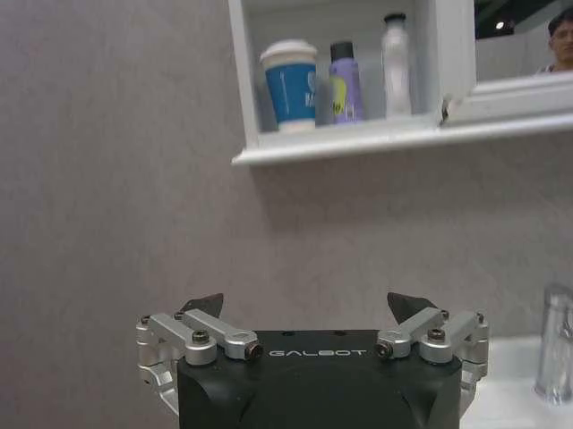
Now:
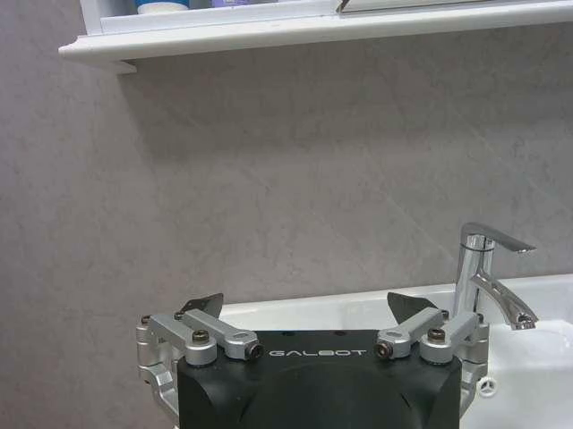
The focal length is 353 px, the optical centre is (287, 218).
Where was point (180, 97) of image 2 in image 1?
[297, 181]
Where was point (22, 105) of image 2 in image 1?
[176, 189]
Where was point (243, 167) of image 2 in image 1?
[346, 235]
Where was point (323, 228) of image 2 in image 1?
[413, 285]
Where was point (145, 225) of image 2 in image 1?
[263, 282]
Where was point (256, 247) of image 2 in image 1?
[355, 301]
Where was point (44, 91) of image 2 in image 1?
[193, 179]
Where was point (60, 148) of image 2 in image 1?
[201, 221]
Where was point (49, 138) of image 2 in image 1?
[193, 213]
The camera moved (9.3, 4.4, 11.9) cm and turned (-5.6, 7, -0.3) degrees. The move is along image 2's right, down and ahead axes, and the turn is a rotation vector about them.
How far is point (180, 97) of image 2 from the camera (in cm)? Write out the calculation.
In image 1: (297, 181)
Lens distortion: small
With the camera's turn undone = (297, 181) rotated by (5.6, -7, 0.3) degrees = (254, 145)
Parallax in x = 254 − 180 = 74 px
Pixels from centre = 254 − 287 = -33 px
Depth = (focal length × move right − pixels from centre × move ahead) ÷ parallax = (353 × 9.3 − (-33) × 11.9) ÷ 74 = (3282.9 − (-392.7)) ÷ 74 = 3675.6 ÷ 74 = 49.7 cm
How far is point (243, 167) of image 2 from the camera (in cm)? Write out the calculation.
In image 1: (346, 235)
Lens distortion: small
With the camera's turn undone = (346, 235) rotated by (5.6, -7, 0.3) degrees = (302, 201)
Parallax in x = 302 − 243 = 59 px
Pixels from centre = 302 − 287 = 15 px
Depth = (focal length × move right − pixels from centre × move ahead) ÷ parallax = (353 × 9.3 − 15 × 11.9) ÷ 59 = (3282.9 − 178.5) ÷ 59 = 3104.4 ÷ 59 = 52.6 cm
